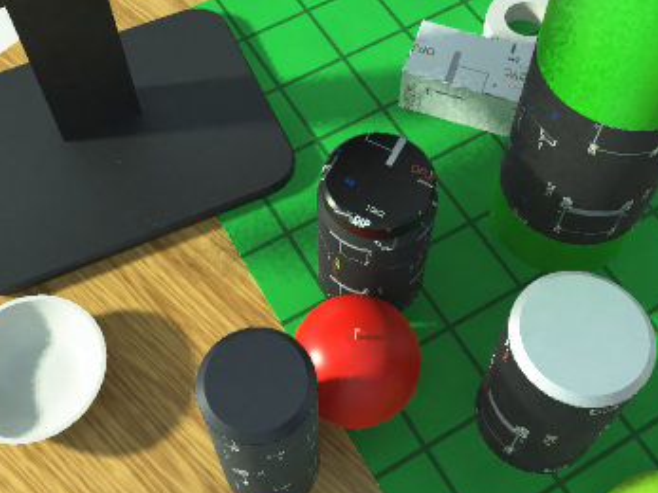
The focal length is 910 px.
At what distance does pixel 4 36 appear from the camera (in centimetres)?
165.1

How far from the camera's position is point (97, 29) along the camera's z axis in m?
0.528

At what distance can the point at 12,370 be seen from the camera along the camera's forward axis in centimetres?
53.6

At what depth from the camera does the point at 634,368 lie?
1.348ft

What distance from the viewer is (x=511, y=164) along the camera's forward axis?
522 mm

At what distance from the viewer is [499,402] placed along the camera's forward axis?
46.3cm

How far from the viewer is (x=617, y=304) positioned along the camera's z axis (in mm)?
425
